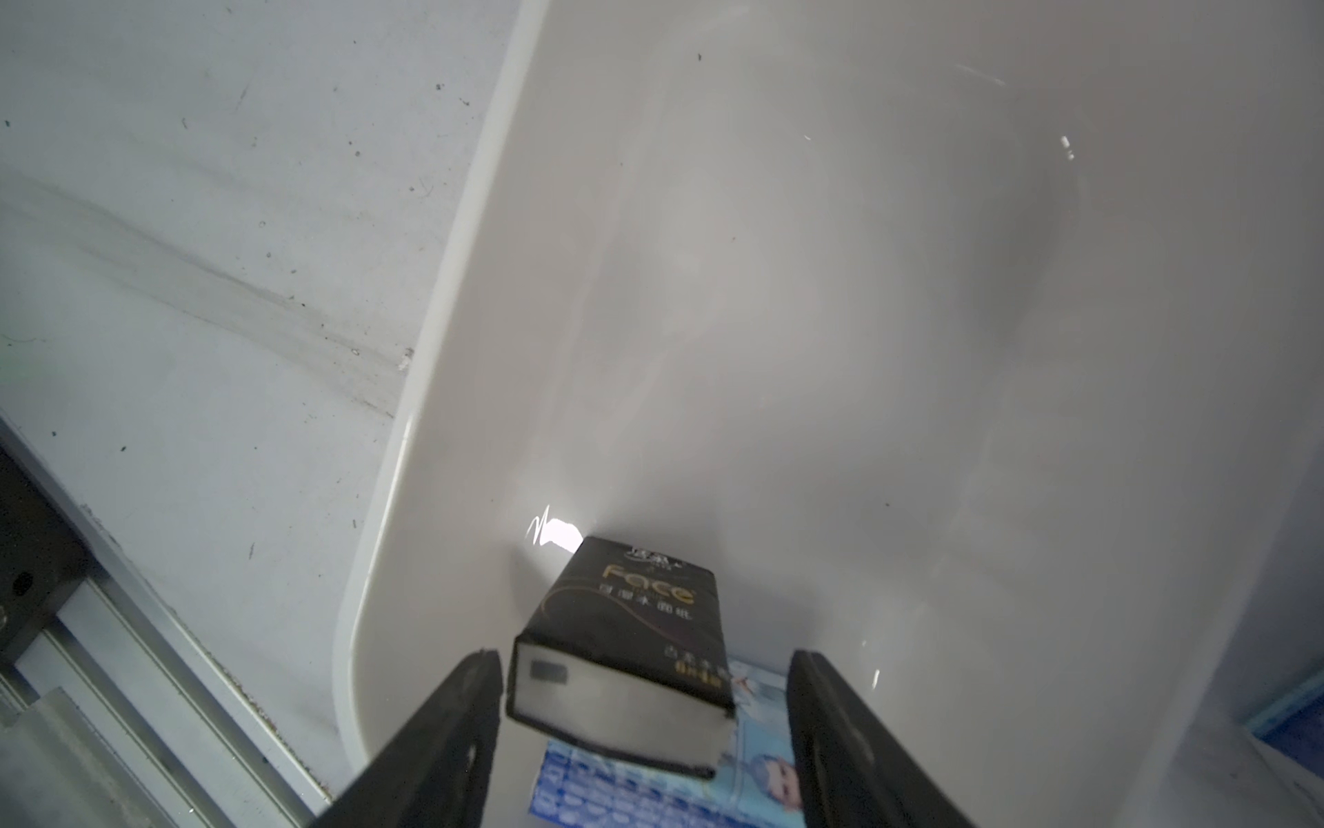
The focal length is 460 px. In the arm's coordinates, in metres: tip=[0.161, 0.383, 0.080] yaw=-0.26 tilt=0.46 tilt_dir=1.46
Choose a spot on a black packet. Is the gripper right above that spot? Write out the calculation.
Black packet: pixel (629, 623)
Where the gripper would land: (648, 678)
Gap right in the picture ≈ -0.005 m
Gap up in the picture ≈ 0.005 m
Picture right, in the arm's axes = (cos(yaw), sin(yaw)) = (cos(-0.26), sin(-0.26)) = (0.966, -0.257)
Picture up, in the arm's axes = (-sin(yaw), cos(yaw)) = (0.257, 0.966)
Move = gap right * picture right + gap up * picture up = -0.005 * (0.966, -0.257) + 0.005 * (0.257, 0.966) = (-0.004, 0.006) m
Target = tip + move = (0.161, 0.383) + (-0.004, 0.006) = (0.157, 0.389) m
Distance to move = sqrt((-0.004)^2 + 0.006^2) = 0.007 m
Lined up (within 0.02 m)? 0.007 < 0.02, so yes
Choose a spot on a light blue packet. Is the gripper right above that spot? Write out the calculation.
Light blue packet: pixel (645, 789)
Where the gripper would land: (648, 678)
Gap right in the picture ≈ -0.001 m
Gap up in the picture ≈ -0.032 m
Picture right, in the arm's axes = (cos(yaw), sin(yaw)) = (cos(-0.26), sin(-0.26)) = (0.966, -0.257)
Picture up, in the arm's axes = (-sin(yaw), cos(yaw)) = (0.257, 0.966)
Move = gap right * picture right + gap up * picture up = -0.001 * (0.966, -0.257) + (-0.032) * (0.257, 0.966) = (-0.009, -0.031) m
Target = tip + move = (0.161, 0.383) + (-0.009, -0.031) = (0.152, 0.352) m
Distance to move = sqrt((-0.009)^2 + (-0.031)^2) = 0.032 m
Lined up (within 0.02 m)? 0.032 >= 0.02, so no
